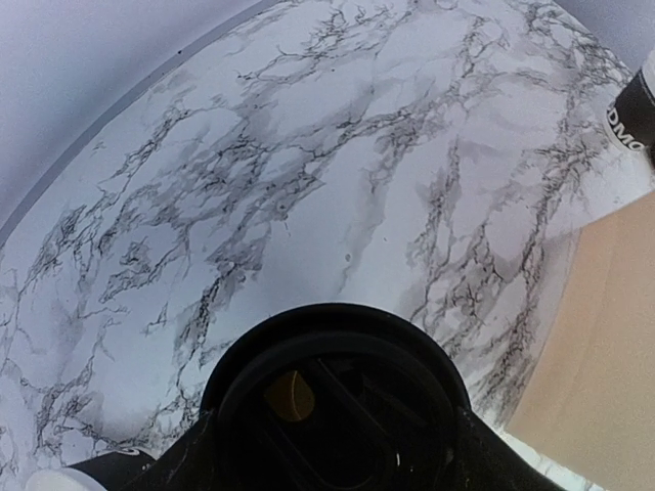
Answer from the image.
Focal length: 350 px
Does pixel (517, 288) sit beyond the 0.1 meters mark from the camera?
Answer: yes
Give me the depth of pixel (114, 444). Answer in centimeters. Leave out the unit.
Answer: 24
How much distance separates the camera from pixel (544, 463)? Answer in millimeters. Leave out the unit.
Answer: 235
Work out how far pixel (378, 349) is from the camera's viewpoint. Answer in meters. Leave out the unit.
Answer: 0.11
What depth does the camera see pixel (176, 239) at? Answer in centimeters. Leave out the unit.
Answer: 28
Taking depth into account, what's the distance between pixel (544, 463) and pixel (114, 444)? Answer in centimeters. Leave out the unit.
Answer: 39
